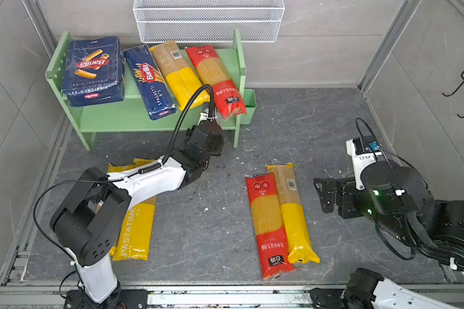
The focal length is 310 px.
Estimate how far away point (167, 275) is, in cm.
79.9
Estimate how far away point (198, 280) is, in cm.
79.6
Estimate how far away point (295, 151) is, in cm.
104.5
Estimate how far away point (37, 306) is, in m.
0.76
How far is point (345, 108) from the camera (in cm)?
116.7
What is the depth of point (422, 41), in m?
0.95
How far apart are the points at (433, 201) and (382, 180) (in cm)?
8.4
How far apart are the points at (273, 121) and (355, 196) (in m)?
0.59
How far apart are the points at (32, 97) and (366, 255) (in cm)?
110.3
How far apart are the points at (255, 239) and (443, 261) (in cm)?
50.4
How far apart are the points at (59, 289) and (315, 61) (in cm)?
109.1
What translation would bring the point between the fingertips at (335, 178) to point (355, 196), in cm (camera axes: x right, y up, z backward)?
-1.0, -1.1, 10.3
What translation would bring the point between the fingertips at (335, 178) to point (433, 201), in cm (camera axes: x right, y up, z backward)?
5.1, 1.0, 20.8
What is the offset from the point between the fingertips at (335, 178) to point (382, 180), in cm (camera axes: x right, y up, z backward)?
-2.6, 4.1, 21.4
